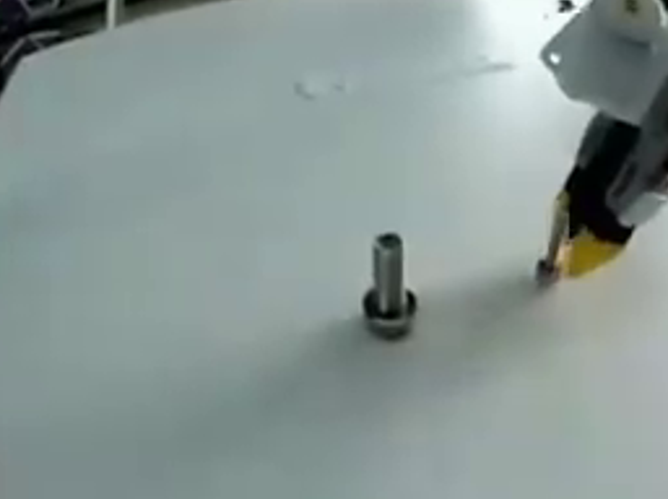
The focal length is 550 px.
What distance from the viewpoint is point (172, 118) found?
2.045 ft

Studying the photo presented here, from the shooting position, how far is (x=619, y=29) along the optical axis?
22.9 cm

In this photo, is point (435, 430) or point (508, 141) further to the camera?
point (508, 141)

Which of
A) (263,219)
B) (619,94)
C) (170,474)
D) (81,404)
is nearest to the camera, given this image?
(619,94)

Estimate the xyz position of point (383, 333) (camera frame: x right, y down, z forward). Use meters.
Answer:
(0.031, 0.054, 0.348)

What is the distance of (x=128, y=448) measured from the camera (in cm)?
29.6

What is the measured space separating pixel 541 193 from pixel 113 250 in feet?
1.22

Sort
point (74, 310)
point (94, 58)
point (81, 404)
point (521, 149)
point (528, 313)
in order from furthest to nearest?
point (94, 58)
point (521, 149)
point (74, 310)
point (528, 313)
point (81, 404)

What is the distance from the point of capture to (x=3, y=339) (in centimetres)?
37.1

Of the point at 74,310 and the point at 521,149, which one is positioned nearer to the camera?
the point at 74,310

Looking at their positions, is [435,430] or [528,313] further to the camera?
[528,313]

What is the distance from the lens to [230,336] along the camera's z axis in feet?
1.17

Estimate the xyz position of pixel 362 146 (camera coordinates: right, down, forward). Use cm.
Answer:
(2.6, -10.1, 53.6)

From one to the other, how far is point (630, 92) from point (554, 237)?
13.9 centimetres

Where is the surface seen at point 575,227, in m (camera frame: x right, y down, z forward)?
(0.162, -0.017, 0.346)

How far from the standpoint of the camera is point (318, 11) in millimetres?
951

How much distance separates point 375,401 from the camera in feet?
1.01

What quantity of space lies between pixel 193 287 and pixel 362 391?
0.509 feet

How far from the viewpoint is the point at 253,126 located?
1.930 ft

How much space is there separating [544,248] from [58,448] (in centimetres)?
37.4

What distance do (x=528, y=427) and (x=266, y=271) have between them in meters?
0.21

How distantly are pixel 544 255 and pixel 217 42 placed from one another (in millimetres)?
674

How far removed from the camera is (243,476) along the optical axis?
0.28m
